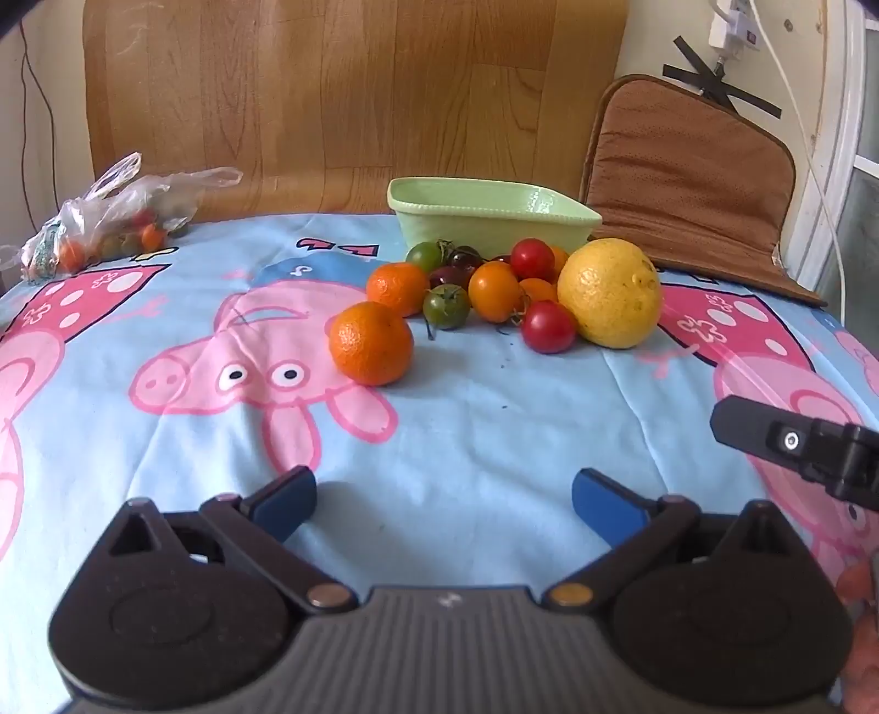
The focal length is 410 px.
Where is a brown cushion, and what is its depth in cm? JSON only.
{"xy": [682, 177], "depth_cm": 44.8}
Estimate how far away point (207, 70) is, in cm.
34.7
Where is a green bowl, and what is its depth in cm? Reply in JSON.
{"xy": [480, 214], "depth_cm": 27.3}
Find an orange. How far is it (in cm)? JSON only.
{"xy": [371, 340], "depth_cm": 18.2}
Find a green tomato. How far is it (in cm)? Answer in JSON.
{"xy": [446, 303], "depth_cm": 23.2}
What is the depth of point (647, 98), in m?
0.39
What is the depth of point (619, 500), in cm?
10.9
